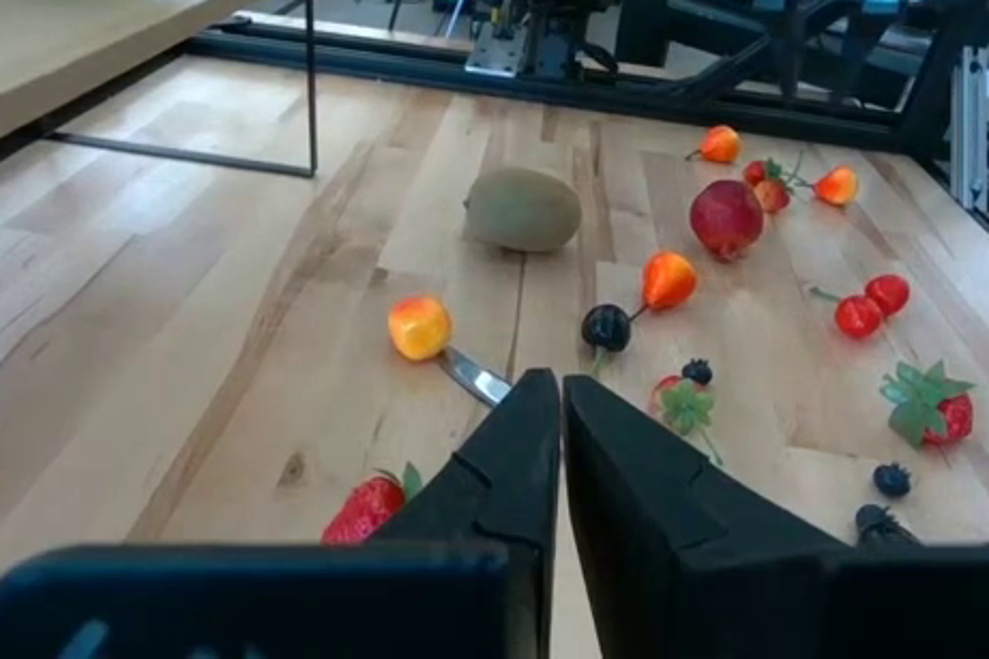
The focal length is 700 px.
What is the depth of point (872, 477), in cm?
31.3
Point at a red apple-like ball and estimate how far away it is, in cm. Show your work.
Pixel: (728, 211)
Endpoints: (702, 192), (752, 242)
Apparent size = √((752 − 702)² + (242 − 192)²) = 71 px
Actual size ≈ 4.6 cm
Distance = focal length × actual size ÷ apparent size = 700 × 4.6 ÷ 71 = 45.4 cm
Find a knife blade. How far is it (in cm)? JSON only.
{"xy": [483, 383], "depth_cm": 33.2}
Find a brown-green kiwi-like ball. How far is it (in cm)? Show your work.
Pixel: (522, 204)
Endpoints: (467, 196), (577, 224)
Apparent size = √((577 − 467)² + (224 − 196)²) = 114 px
Actual size ≈ 7.1 cm
Distance = focal length × actual size ÷ apparent size = 700 × 7.1 ÷ 114 = 43.6 cm
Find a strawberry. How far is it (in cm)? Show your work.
Pixel: (932, 415)
Endpoints: (925, 372), (930, 443)
Apparent size = √((930 − 925)² + (443 − 372)²) = 71 px
Actual size ≈ 3.3 cm
Distance = focal length × actual size ÷ apparent size = 700 × 3.3 ÷ 71 = 32.5 cm
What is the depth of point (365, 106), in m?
0.624
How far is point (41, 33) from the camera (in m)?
0.247
